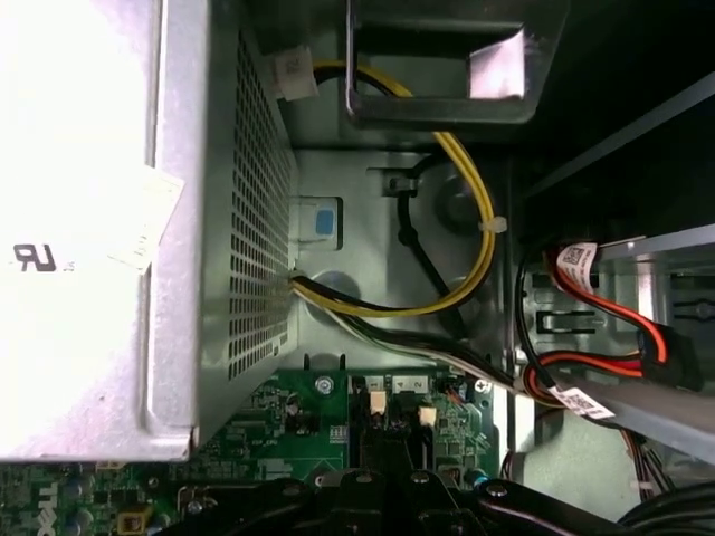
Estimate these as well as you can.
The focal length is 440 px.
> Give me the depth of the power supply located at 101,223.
Estimated at 6.4 centimetres.
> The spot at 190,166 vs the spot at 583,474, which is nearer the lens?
The spot at 190,166, by the look of it.
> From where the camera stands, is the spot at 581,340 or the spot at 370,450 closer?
The spot at 370,450 is closer to the camera.
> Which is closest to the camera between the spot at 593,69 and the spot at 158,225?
That would be the spot at 158,225.
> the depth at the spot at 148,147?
6.5 centimetres.
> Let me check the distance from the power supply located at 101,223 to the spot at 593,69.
The distance is about 14.4 centimetres.
